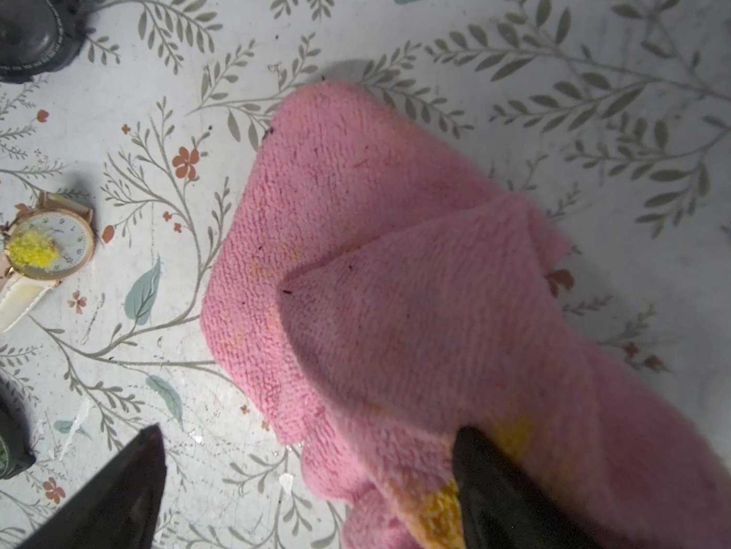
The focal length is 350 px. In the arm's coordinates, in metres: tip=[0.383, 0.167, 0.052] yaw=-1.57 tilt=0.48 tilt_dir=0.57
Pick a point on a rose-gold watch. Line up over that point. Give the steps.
Rose-gold watch: pixel (49, 245)
Spot straight below the gripper: (345, 379)
Gap right in the image ~ -0.126 m
Gap up in the image ~ 0.047 m
Image right, in the arm's axes = (cos(yaw), sin(yaw)) = (cos(-1.57), sin(-1.57)) = (0.001, -1.000)
Image up, in the arm's axes = (-sin(yaw), cos(yaw)) = (1.000, 0.001)
Move = gap right * image right + gap up * image up = -0.126 * (0.001, -1.000) + 0.047 * (1.000, 0.001) = (0.047, 0.126) m
Goal = tip + move = (0.383, 0.167) + (0.047, 0.126) = (0.430, 0.293) m
Length of the move = sqrt(0.047**2 + 0.126**2) = 0.134 m
Already lined up (within 0.02 m)? 0.134 >= 0.02, so no
